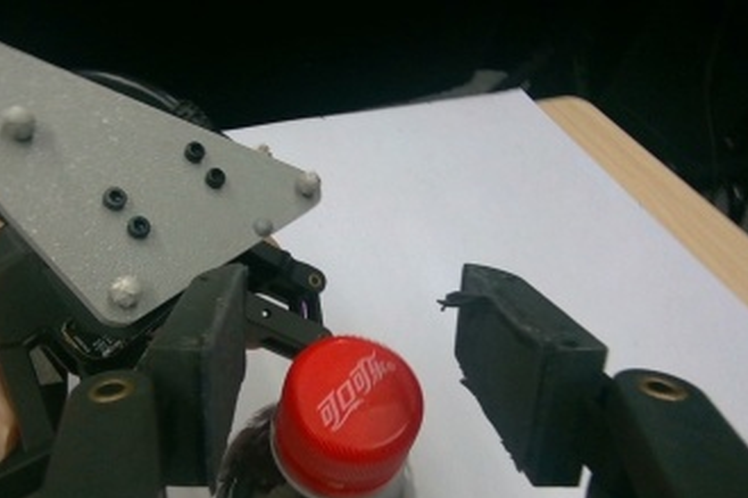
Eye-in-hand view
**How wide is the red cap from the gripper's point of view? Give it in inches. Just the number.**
1.1

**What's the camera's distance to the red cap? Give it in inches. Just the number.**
4.2

